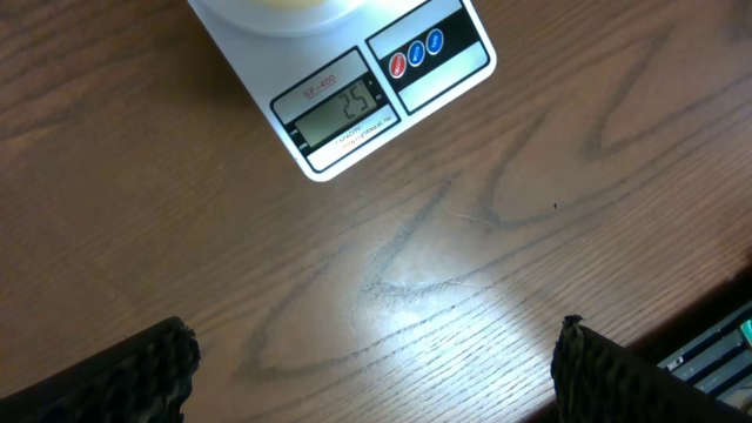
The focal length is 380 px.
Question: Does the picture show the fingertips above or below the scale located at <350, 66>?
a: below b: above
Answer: a

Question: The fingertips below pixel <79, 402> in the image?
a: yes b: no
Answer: b

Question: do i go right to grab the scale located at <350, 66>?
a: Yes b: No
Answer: b

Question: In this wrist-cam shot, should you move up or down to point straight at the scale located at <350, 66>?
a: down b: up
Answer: b

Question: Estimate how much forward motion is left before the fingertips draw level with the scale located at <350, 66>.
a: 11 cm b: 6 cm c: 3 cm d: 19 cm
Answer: d

